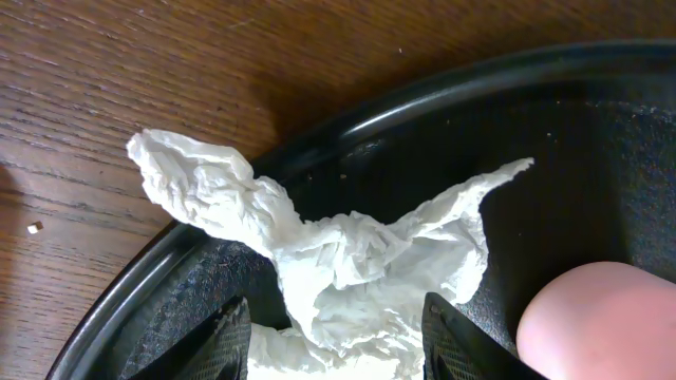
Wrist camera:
<question>State whether the round black tray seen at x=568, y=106 appears left or right of the gripper.</question>
<answer>right</answer>
<question>How far should the fingers shift up or down, in the wrist frame, to be in line with the round black tray, in m?</question>
<answer>0.049 m up</answer>
<question>By how much should the gripper move forward to bring its tips level with the round black tray, in m?</question>
<answer>about 0.038 m</answer>
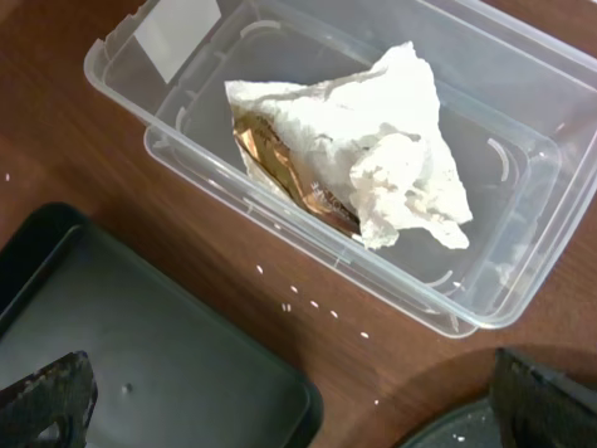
<question>State whether the brown wrapper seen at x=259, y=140 appears left or right of the gripper.</question>
<answer>left</answer>
<question>By how much should the gripper move forward to bring its tips level with the brown wrapper, in m?</question>
<answer>about 0.264 m</answer>
